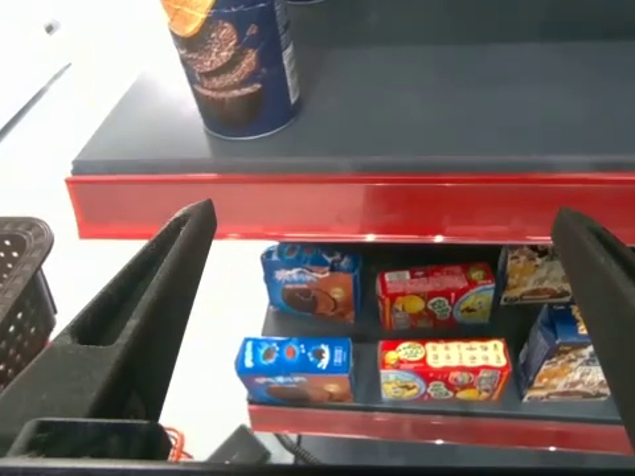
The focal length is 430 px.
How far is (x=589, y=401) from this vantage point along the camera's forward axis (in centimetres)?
48.7

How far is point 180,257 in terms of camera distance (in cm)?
10.5

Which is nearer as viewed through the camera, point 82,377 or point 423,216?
point 82,377

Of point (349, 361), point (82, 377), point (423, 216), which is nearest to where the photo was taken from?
point (82, 377)

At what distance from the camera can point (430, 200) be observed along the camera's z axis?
233mm

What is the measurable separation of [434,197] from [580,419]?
0.417m

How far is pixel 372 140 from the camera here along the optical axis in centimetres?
24.7

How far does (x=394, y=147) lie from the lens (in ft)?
0.790

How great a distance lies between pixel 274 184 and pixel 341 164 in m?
0.039

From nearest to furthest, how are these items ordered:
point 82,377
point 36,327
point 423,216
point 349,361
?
point 82,377 → point 423,216 → point 36,327 → point 349,361

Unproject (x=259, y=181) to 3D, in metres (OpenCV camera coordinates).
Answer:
(-0.032, -0.032, 0.245)

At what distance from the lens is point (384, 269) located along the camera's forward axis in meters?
0.585

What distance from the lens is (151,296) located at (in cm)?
9.1

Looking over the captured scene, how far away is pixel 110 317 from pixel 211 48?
178 mm

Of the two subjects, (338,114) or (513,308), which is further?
(513,308)

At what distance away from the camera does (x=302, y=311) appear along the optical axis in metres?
0.598

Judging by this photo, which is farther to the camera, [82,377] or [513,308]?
[513,308]

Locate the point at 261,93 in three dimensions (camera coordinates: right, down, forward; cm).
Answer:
(-3.1, -8.1, 24.4)

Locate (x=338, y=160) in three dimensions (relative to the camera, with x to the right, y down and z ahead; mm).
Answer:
(12, -43, 239)

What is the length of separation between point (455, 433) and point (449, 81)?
1.382 ft

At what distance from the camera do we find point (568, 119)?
0.242 metres

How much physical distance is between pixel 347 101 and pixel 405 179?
77mm
